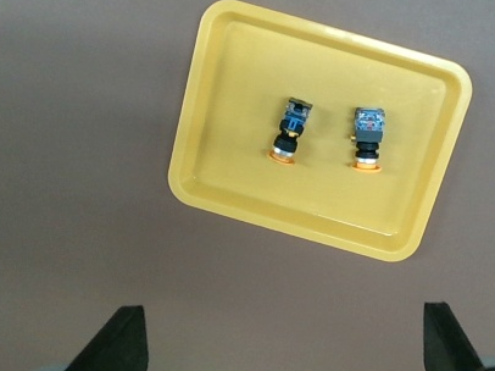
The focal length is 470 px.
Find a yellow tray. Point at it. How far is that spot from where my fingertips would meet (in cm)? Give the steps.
Where the fingertips would meet: at (285, 311), depth ≈ 16.4 cm
Yellow tray: at (260, 57), depth ≈ 59.1 cm
Ahead = object depth − fingertip depth = 59.1 − 16.4 = 42.7 cm
Right of the fingertips ≈ -5.9 cm
Down from the fingertips ≈ -16.2 cm
Total distance = √(ahead² + right² + down²) = √(42.7² + (-5.9)² + (-16.2)²) = 46.0 cm
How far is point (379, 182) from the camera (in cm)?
61.3
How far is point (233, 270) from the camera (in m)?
0.653
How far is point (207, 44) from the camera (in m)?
0.567
